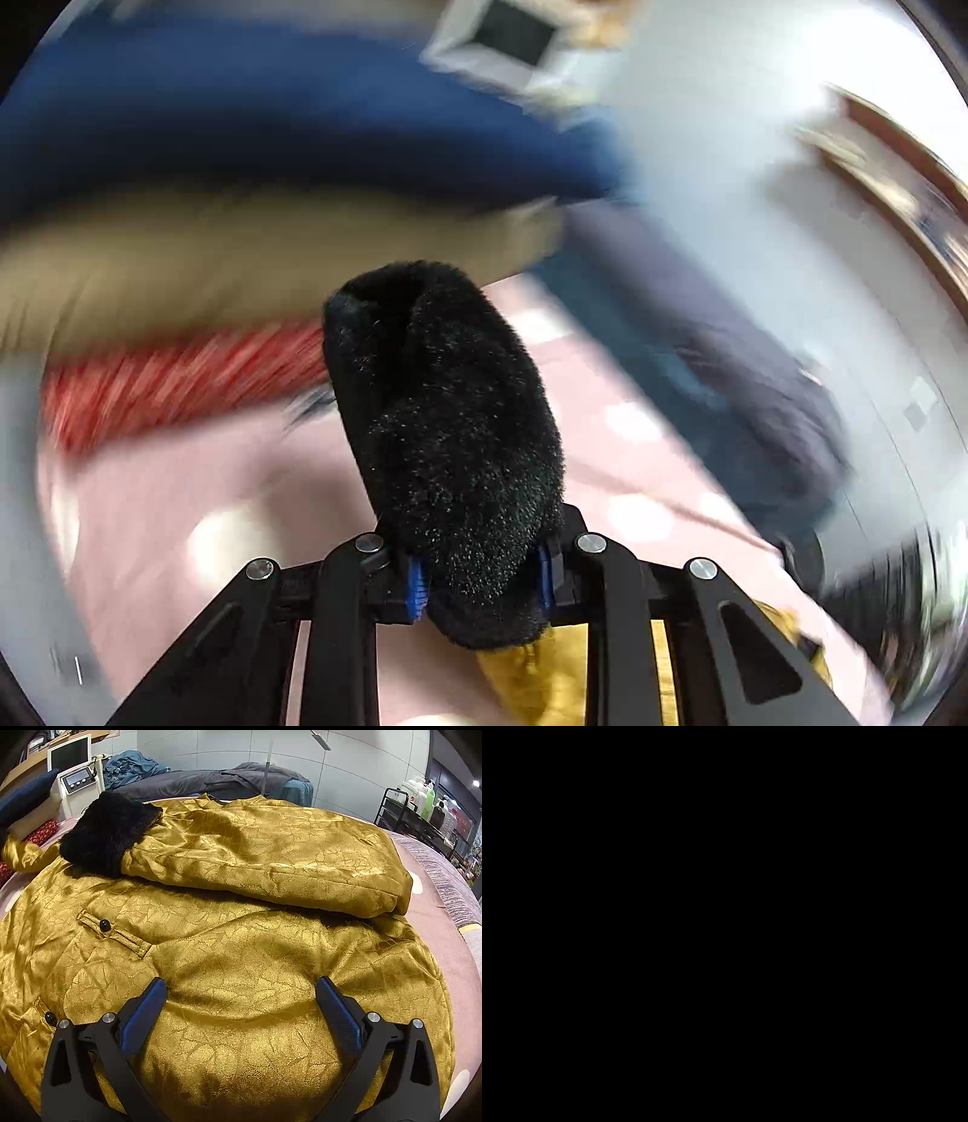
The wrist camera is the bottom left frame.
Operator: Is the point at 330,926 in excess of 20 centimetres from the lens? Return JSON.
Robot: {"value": false}
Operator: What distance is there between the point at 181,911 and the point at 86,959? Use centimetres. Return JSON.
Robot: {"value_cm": 8.4}
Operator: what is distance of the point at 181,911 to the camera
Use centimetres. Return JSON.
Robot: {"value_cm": 13.3}
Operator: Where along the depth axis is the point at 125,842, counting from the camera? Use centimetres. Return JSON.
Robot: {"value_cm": 14.9}
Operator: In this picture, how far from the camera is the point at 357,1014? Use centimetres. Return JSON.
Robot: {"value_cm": 6.7}
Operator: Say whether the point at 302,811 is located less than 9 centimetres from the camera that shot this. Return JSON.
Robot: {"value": false}
